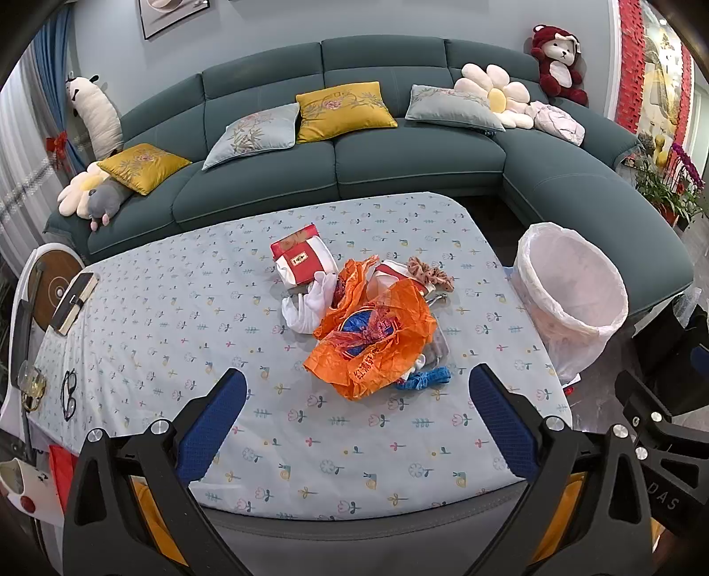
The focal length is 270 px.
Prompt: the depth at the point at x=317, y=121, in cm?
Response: Approx. 100.8 cm

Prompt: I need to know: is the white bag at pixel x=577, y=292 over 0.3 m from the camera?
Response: Yep

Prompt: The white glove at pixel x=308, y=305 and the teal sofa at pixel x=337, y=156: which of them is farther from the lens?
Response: The teal sofa

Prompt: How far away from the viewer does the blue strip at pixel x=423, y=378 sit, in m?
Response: Approx. 0.301 m

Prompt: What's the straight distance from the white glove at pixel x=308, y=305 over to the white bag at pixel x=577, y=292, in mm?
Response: Approx. 566 mm

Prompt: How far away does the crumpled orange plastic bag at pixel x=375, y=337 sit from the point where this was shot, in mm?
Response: Approx. 304 mm

